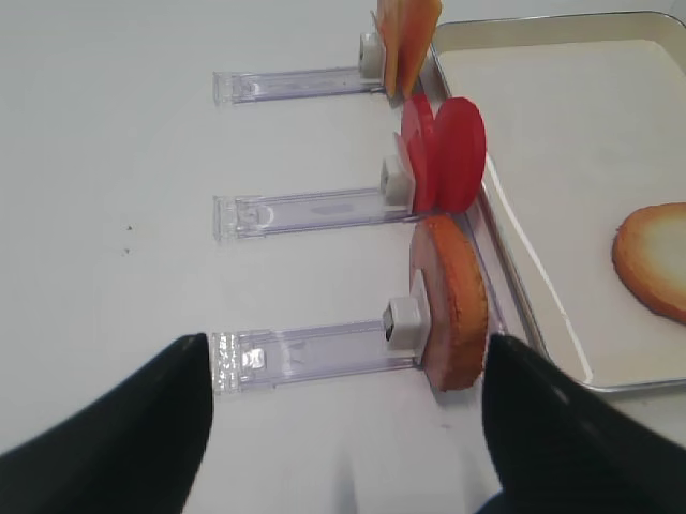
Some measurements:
Determine if the end effector, advanced 92 cm along its pointing direction, would still be short of the tray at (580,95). Reply YES or NO. NO.
Sideways adjustment for the tray? I need to move sideways to line up with the tray, and the move is 21.5 cm to the right.
in gripper-cam coordinates, is the tray an up move or a down move? In my own camera frame, to point at the tray I have to go up.
